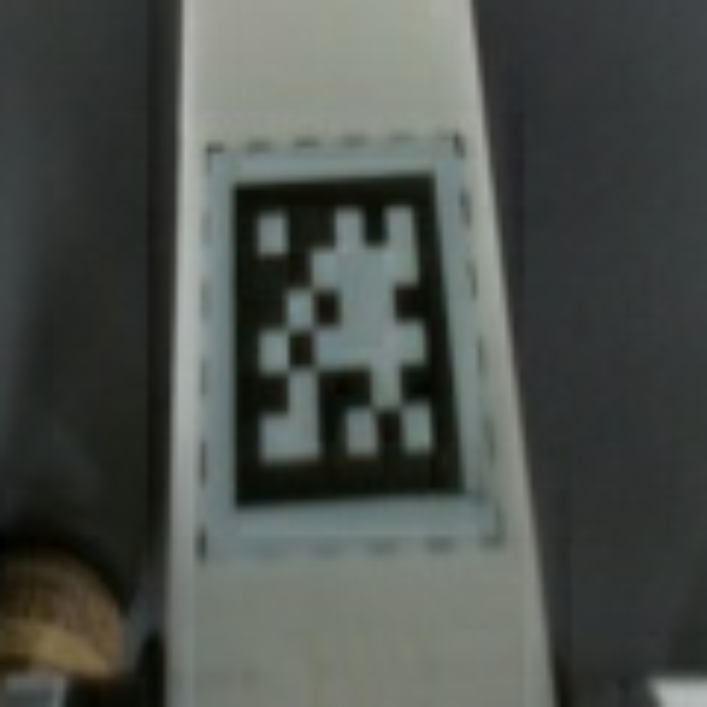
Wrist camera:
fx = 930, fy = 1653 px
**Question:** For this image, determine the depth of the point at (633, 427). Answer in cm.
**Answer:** about 35.8 cm

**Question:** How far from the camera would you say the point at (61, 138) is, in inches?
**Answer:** about 11.4 in

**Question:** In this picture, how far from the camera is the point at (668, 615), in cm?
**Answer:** about 42.5 cm

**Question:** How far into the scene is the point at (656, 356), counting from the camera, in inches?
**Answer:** about 13.3 in

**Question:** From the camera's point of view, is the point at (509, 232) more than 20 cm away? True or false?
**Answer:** true

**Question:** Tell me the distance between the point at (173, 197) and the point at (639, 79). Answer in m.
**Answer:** about 0.146 m

